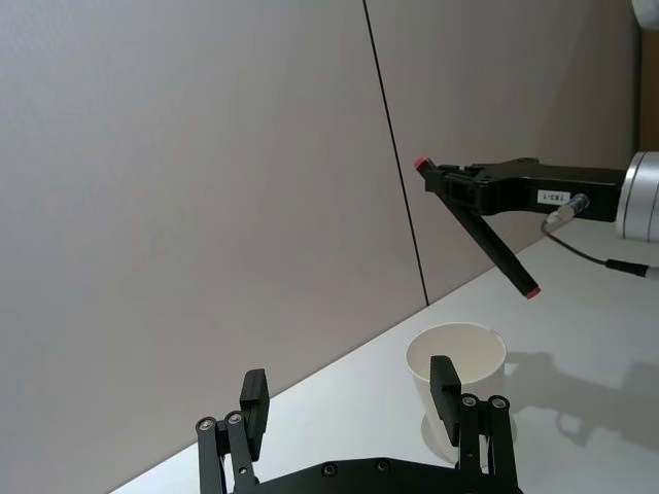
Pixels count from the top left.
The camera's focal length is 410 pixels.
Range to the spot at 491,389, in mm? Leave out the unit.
318
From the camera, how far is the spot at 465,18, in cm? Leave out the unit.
56.9
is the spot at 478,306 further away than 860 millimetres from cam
no
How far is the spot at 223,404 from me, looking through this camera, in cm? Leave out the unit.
49.6
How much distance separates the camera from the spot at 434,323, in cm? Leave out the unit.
58.5
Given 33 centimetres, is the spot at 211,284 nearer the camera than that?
no
